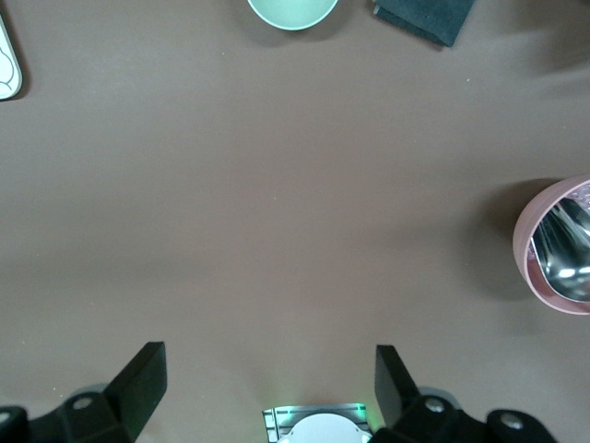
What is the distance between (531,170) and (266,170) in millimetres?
385

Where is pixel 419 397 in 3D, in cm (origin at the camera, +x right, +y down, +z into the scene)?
(3.9, 5.5, 11.2)

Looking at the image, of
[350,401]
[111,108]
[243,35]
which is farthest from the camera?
[350,401]

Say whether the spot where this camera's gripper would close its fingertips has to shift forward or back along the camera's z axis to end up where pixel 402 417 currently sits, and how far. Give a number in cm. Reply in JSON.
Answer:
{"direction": "back", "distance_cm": 6.3}

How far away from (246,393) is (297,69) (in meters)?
0.569

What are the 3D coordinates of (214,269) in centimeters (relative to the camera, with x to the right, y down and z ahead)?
(-13.6, 7.7, 58.5)

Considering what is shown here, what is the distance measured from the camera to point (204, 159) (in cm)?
52.6

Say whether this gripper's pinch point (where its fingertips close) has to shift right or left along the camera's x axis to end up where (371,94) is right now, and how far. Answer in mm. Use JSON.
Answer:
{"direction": "right", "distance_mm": 112}

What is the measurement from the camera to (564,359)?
615 mm

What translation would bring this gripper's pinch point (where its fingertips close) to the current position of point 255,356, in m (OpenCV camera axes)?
(-0.064, 0.181, 0.476)

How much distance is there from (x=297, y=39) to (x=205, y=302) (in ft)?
1.415

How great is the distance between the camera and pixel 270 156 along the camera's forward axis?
522mm

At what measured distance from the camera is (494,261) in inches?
22.13

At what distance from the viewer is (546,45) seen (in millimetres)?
461

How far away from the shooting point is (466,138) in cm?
50.3

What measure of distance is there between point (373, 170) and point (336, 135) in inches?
2.94

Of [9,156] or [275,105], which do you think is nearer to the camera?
[275,105]

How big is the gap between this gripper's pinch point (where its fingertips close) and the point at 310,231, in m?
0.397

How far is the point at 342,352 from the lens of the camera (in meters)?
0.629

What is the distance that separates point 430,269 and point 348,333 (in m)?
0.177

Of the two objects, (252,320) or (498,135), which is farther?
(252,320)

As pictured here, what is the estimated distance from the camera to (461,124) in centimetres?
49.7

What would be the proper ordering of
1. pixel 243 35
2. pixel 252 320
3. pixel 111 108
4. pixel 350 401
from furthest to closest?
1. pixel 350 401
2. pixel 252 320
3. pixel 111 108
4. pixel 243 35

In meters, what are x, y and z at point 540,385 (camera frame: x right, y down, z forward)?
(0.438, 0.292, 0.635)

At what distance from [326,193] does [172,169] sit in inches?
9.18

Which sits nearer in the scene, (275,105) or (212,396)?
(275,105)

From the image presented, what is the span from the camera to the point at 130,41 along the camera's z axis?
0.477 meters
